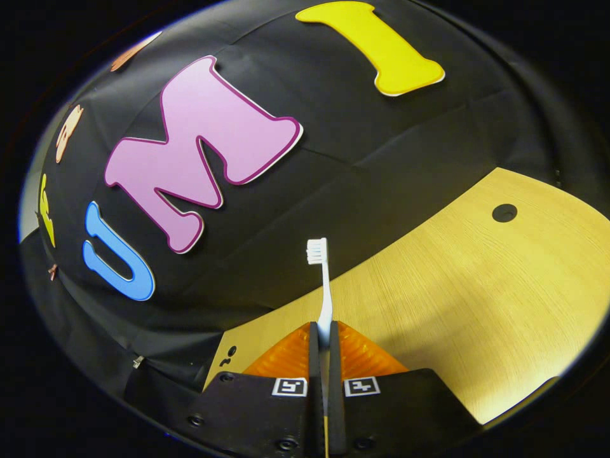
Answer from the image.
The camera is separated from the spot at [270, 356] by 8.5 cm.
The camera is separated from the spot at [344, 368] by 7.2 cm.
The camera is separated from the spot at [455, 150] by 29.9 cm.
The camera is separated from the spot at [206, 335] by 66.5 cm.
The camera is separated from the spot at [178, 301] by 49.3 cm.
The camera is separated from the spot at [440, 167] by 32.4 cm.
